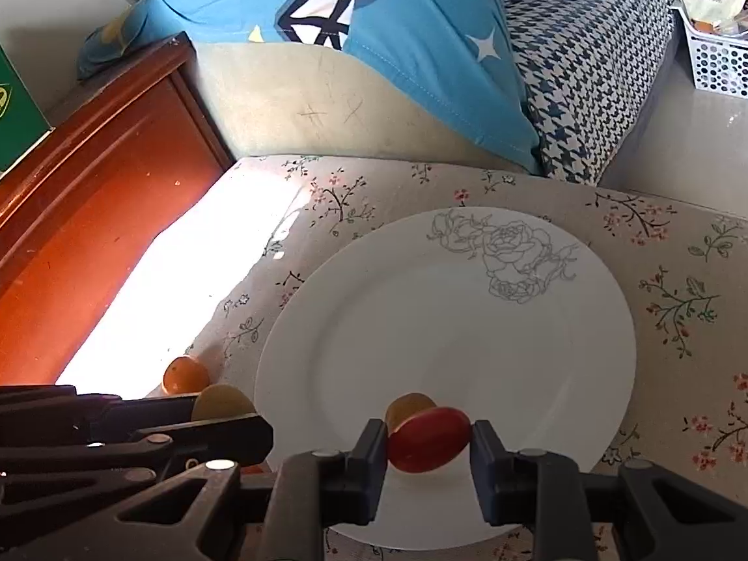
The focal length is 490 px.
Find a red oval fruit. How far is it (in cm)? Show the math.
Position in the image: (430, 437)
Endpoints: (416, 414), (441, 466)
Span in pixels = sqrt((441 - 416)**2 + (466 - 414)**2) = 58 px
Physical span ~ 1.7 cm
Depth = focal length * physical span / span in pixels = 490 * 1.7 / 58 = 14.4 cm
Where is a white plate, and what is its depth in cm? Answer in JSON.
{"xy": [491, 313], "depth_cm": 26.2}
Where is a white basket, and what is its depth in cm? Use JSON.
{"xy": [726, 66], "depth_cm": 81.8}
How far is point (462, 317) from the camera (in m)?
0.267
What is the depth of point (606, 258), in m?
0.265
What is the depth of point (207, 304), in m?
0.348
